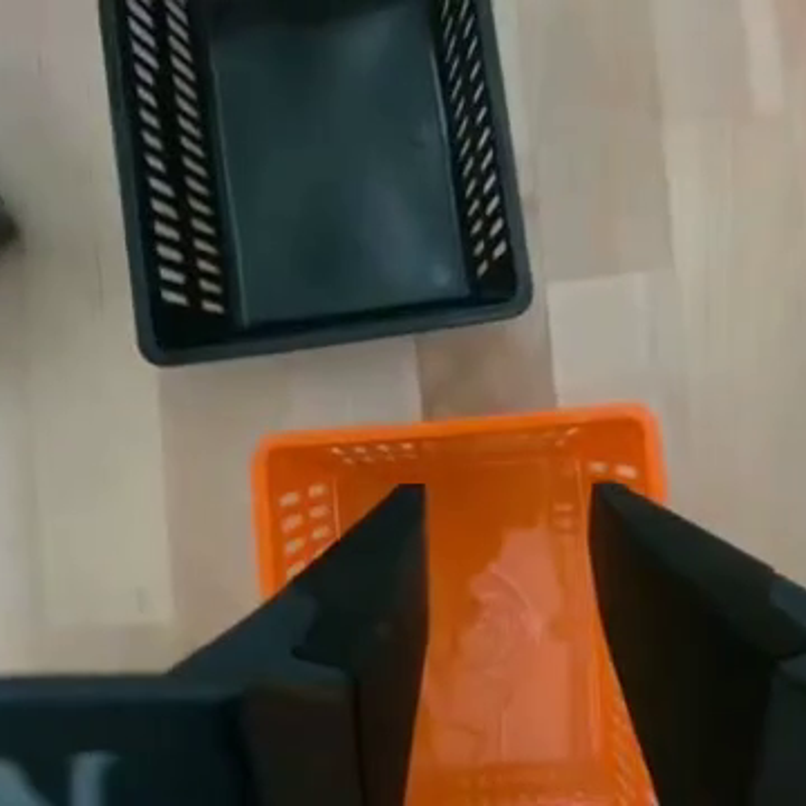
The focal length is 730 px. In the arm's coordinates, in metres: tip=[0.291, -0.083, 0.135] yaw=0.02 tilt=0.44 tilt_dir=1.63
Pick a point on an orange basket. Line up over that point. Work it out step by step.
Orange basket: at (460, 475)
Where the gripper would land: (485, 491)
Error right in the image: about -0.009 m
Error up in the image: about 0.006 m
Image right, in the arm's axes = (cos(yaw), sin(yaw)) = (cos(0.02), sin(0.02)) = (1.000, 0.020)
Image up, in the arm's axes = (-sin(yaw), cos(yaw)) = (-0.020, 1.000)
Move = error right * image right + error up * image up = -0.009 * (1.000, 0.020) + 0.006 * (-0.020, 1.000) = (-0.009, 0.006) m
Goal = tip + move = (0.291, -0.083) + (-0.009, 0.006) = (0.282, -0.077) m
Distance to move = sqrt((-0.009)^2 + 0.006^2) = 0.011 m
Already lined up (within 0.02 m)? 0.011 < 0.02, so yes
